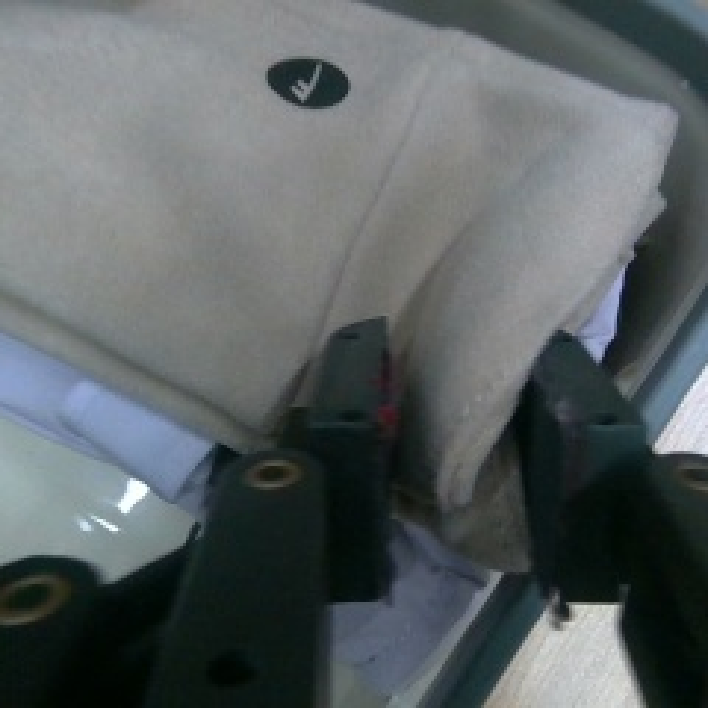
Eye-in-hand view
What is the length of the small black round logo at its widest or tallest, whichever is longer (inches)? The length of the small black round logo is about 0.6 inches.
